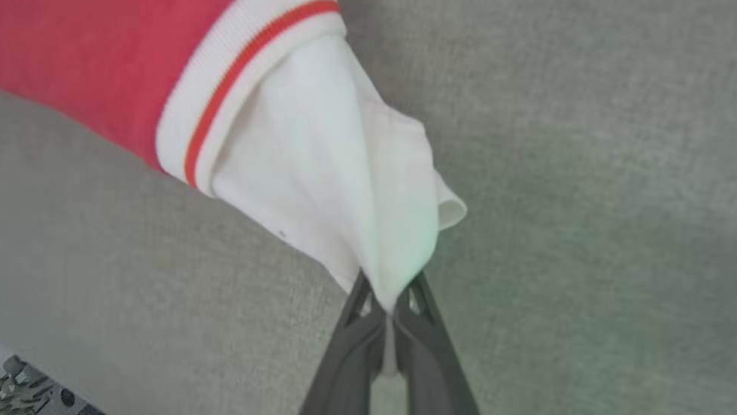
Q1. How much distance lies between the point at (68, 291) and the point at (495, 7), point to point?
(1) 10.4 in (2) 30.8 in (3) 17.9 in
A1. 1

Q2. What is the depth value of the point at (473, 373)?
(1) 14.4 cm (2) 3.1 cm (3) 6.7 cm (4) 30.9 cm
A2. 1

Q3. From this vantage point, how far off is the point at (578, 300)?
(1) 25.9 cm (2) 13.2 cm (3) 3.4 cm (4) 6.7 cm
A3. 2

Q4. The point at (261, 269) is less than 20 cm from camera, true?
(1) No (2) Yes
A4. 2

